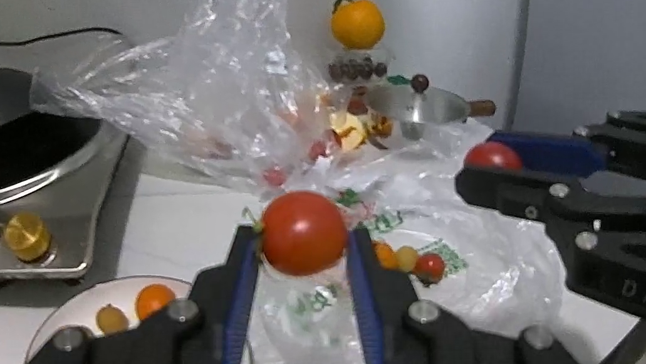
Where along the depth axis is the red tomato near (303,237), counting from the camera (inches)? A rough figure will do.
It's 4 inches away.
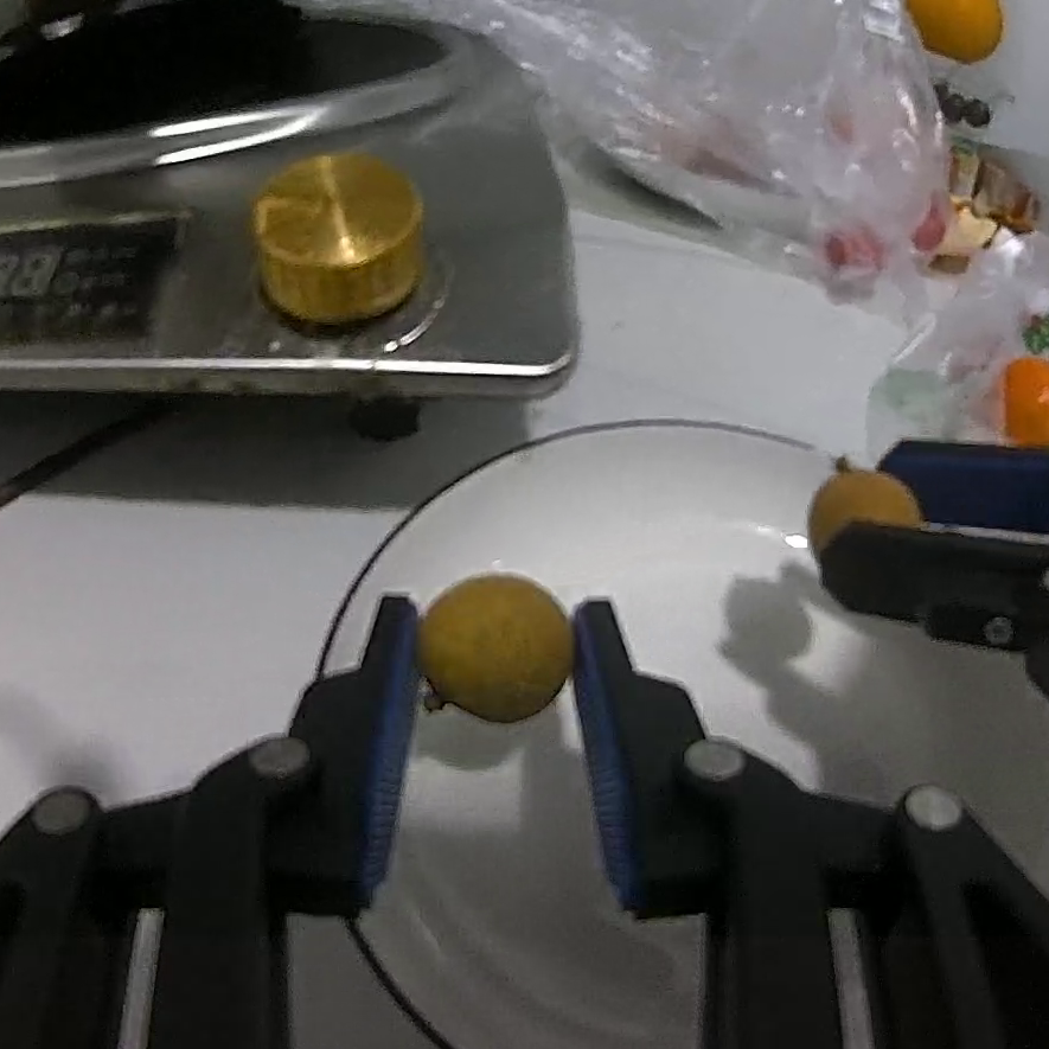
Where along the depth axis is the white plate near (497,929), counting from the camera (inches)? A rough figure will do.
It's 5 inches away.
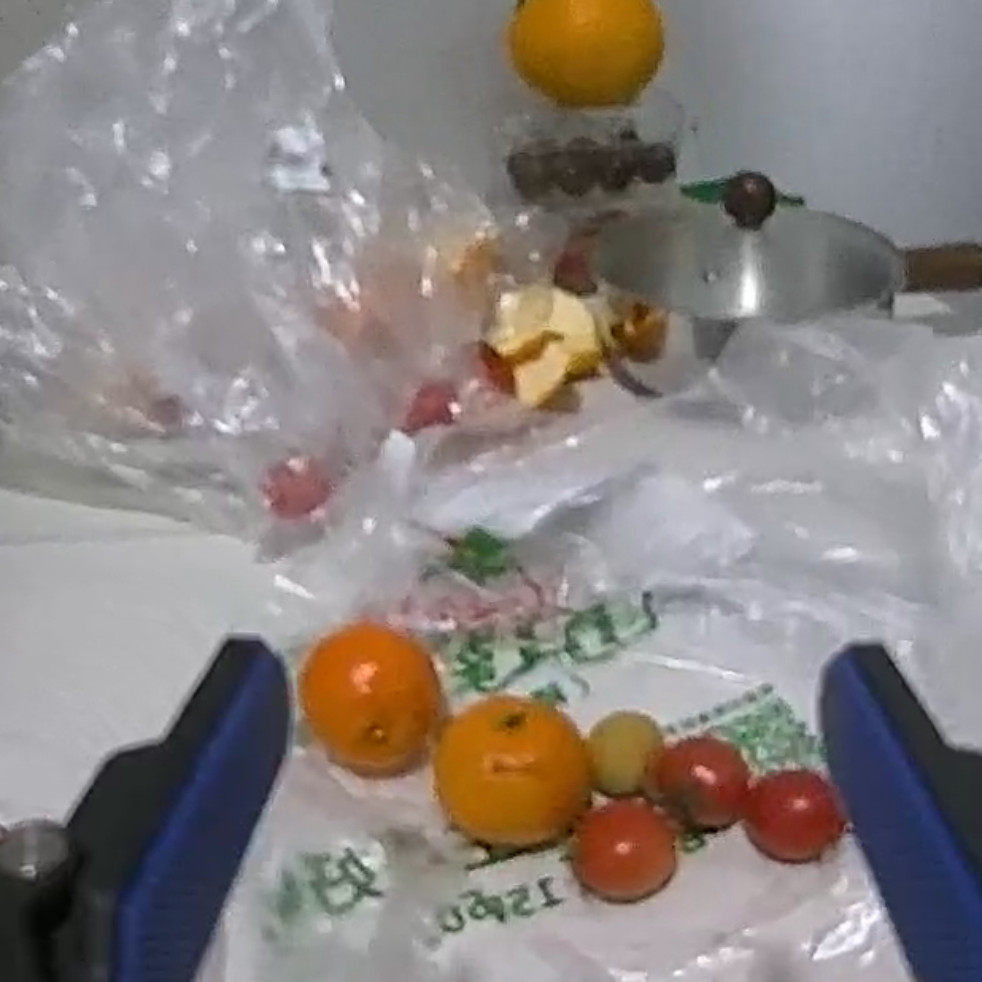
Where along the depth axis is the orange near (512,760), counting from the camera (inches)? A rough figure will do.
It's 10 inches away.
